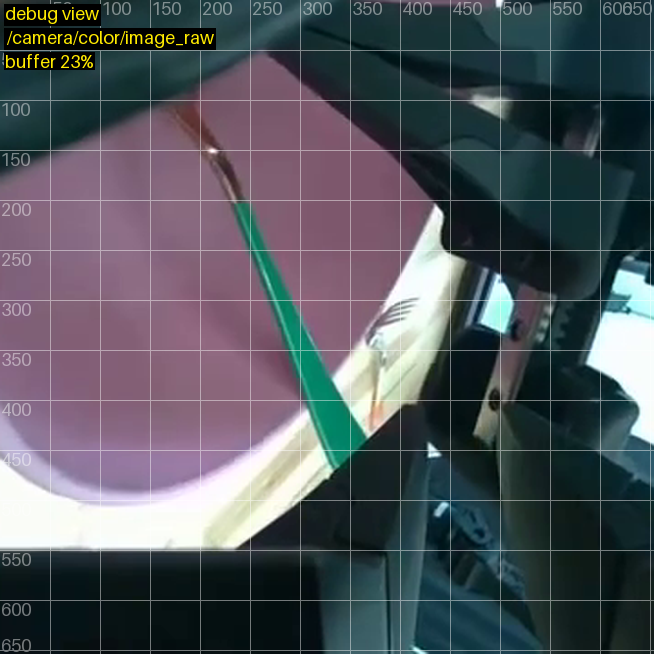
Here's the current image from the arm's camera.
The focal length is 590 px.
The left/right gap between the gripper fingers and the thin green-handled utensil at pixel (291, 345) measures 1.7 inches left.
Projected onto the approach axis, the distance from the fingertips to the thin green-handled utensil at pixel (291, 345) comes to 2.1 inches.
